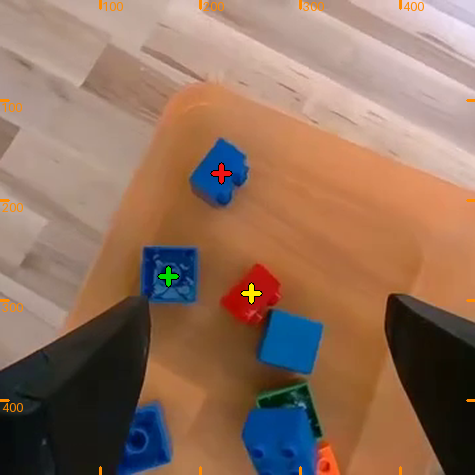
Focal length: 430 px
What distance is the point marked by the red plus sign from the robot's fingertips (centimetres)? 15.5
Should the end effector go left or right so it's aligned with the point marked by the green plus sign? left
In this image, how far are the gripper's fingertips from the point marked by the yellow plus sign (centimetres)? 13.5
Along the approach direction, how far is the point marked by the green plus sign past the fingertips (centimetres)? 12.2
